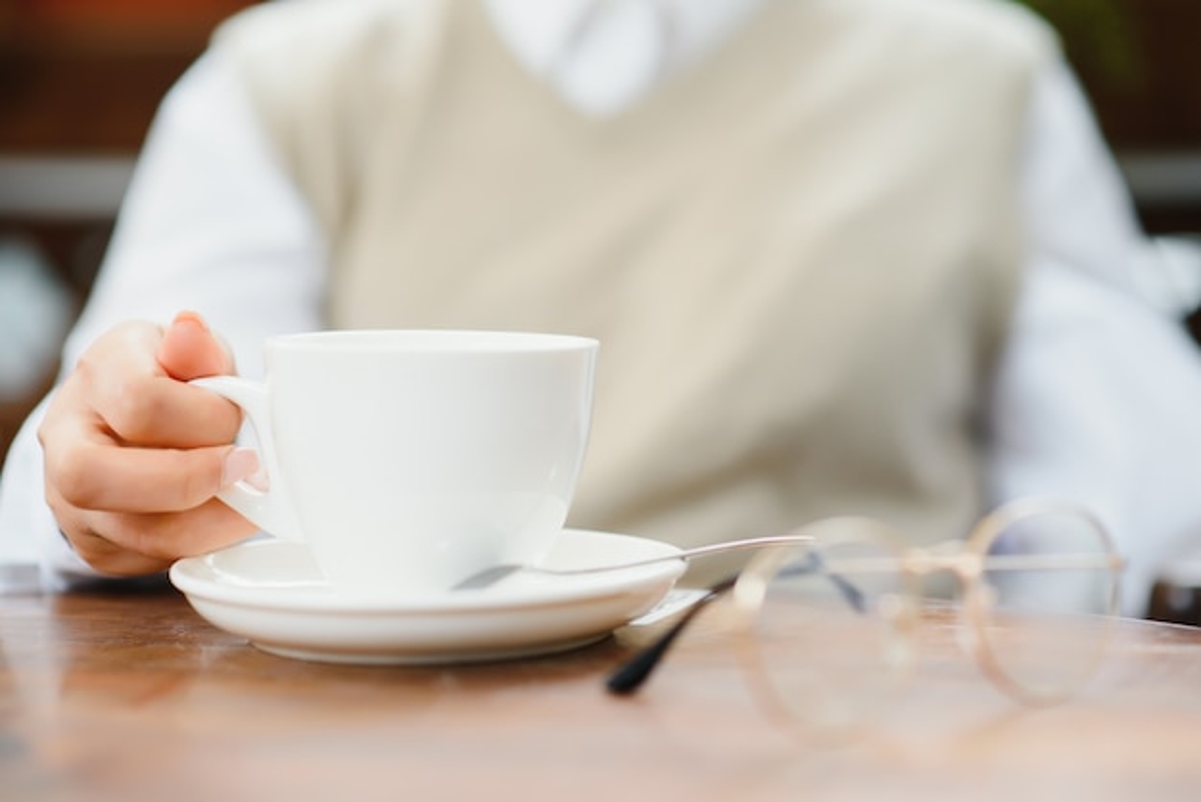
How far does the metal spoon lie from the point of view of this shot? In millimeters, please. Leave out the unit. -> 721
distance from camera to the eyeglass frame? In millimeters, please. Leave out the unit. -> 625
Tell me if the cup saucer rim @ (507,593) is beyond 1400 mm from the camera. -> nope
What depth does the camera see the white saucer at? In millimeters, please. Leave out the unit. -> 659
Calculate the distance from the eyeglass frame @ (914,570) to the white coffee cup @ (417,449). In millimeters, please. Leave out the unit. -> 149
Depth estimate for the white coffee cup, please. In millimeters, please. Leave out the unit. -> 678
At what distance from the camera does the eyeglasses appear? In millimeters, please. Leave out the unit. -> 643
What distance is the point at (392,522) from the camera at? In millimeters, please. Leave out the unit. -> 688
